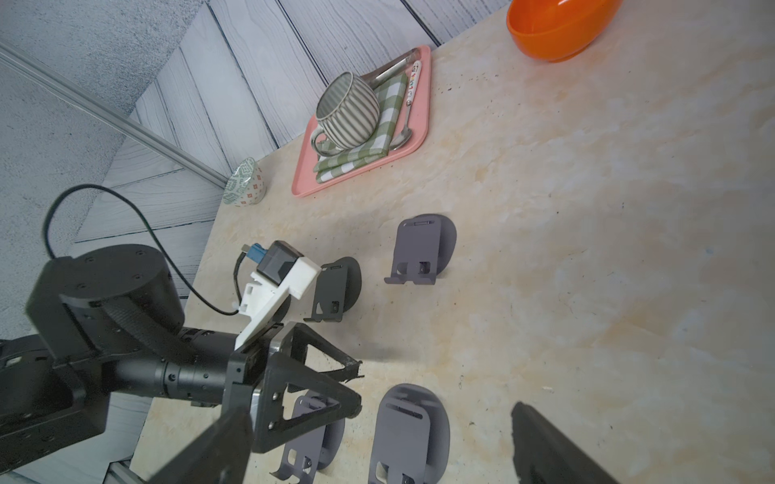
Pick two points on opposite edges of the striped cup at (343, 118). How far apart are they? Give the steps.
Real span ~ 10.4 cm
Edges: (318, 101), (370, 136)
Span in the image = sqrt((370 - 318)**2 + (136 - 101)**2) = 63 px
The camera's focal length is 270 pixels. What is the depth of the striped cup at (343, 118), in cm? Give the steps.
Depth = focal length * real span / span in the image = 270 * 10.4 / 63 = 44.6 cm
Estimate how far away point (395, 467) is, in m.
0.252
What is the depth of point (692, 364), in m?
0.182
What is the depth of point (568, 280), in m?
0.238
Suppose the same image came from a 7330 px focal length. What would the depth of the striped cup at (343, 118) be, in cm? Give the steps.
Depth = focal length * real span / span in the image = 7330 * 10.4 / 63 = 1210.0 cm
